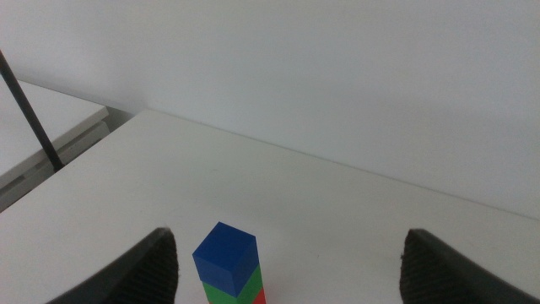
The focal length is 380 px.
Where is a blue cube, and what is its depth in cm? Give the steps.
Location: (225, 255)
Edge pixels: (209, 283), (244, 231)
Size in the image = √((244 − 209)² + (283 − 231)²) = 63 px
Physical size ≈ 6.7 cm
Distance = focal length × physical size ÷ size in the image = 380 × 6.7 ÷ 63 = 40.4 cm
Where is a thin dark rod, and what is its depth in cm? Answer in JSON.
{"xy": [30, 110], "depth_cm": 75.0}
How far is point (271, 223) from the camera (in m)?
0.62
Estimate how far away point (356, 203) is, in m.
0.65
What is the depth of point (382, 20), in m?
0.54
